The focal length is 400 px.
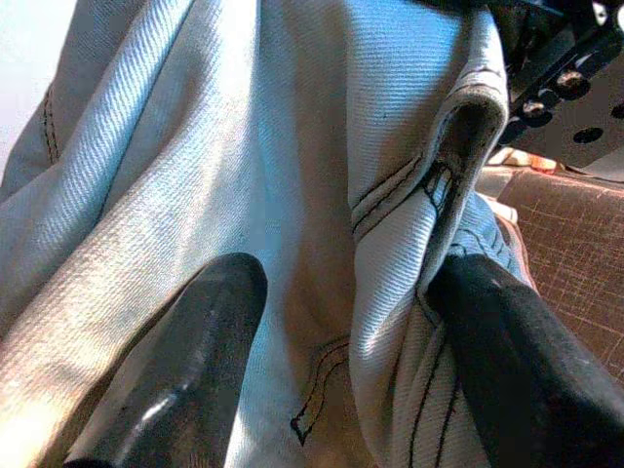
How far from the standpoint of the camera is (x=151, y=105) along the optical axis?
0.263ft

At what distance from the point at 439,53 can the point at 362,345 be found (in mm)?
65

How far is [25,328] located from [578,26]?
124 millimetres

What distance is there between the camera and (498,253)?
99 millimetres

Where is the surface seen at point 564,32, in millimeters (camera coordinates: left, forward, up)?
(-55, 88, 46)

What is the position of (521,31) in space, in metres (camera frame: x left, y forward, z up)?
(-0.047, 0.092, 0.048)

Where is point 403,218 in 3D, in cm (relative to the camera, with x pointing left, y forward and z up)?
(-1.8, 8.3, 0.4)

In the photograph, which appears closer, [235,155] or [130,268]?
[130,268]

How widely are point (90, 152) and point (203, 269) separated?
0.034m

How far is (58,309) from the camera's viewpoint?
0.217ft

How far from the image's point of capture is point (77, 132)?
0.257 ft

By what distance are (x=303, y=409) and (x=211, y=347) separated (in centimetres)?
5.8

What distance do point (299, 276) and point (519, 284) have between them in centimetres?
5.8

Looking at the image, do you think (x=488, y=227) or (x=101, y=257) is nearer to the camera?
(x=101, y=257)

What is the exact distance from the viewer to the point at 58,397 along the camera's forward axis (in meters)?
0.067

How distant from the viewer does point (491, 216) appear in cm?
10.2

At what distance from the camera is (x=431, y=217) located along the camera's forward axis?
8.0cm

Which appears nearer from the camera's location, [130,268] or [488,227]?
[130,268]

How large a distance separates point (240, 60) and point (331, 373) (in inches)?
3.39

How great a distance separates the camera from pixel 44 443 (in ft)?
0.216

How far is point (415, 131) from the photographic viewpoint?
0.083 metres
